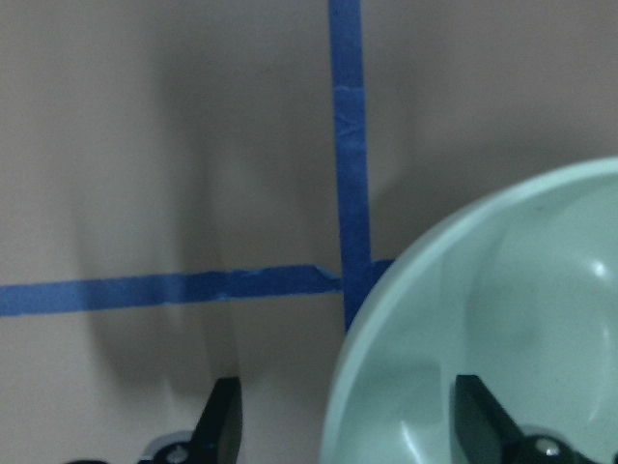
| the point at 153,51 z distance from camera | 134 millimetres. |
| the point at 357,198 observed depth | 144 millimetres. |
| estimated depth of the point at 407,46 | 142 millimetres. |
| est. distance the point at 359,41 to the point at 16,348 | 143 millimetres. |
| estimated 3D distance, the point at 497,344 to the point at 407,46 | 101 millimetres. |
| the point at 439,80 z-depth | 144 millimetres. |
| the point at 153,51 to the point at 439,80 straight line | 89 millimetres. |
